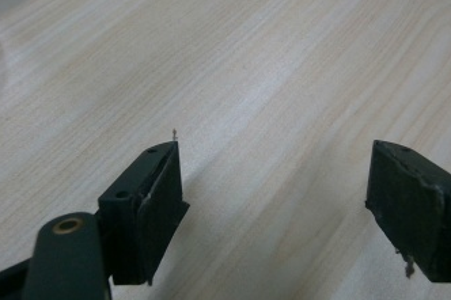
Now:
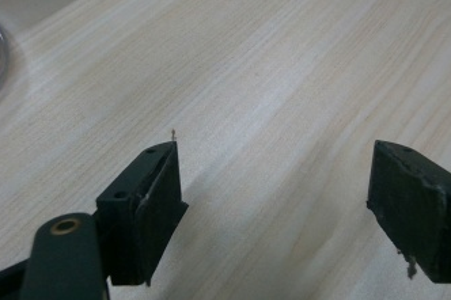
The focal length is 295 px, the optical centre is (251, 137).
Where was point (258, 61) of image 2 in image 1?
[246, 54]
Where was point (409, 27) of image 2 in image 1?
[401, 19]
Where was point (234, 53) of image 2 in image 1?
[221, 45]
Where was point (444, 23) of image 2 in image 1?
[437, 15]
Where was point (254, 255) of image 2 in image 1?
[239, 253]
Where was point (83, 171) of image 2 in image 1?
[63, 167]
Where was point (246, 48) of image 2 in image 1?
[233, 40]
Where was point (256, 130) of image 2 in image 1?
[242, 125]
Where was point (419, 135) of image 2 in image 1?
[409, 129]
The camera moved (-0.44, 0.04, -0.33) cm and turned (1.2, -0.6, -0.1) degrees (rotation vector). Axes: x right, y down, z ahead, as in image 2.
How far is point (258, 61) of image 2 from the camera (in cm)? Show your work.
Match in image 1: (246, 54)
Lens distortion: small
With the camera's turn undone = (246, 54) rotated by (-1.2, 0.6, 0.1) degrees = (249, 61)
Disparity in x = 249 - 258 = -9 px, too small to triangulate
Depth ≈ 14.4 cm
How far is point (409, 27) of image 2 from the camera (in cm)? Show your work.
Match in image 1: (401, 19)
Lens distortion: small
With the camera's turn undone = (401, 19) rotated by (-1.2, 0.6, 0.1) degrees = (404, 26)
Disparity in x = 404 - 409 = -5 px, too small to triangulate
Depth ≈ 15.9 cm
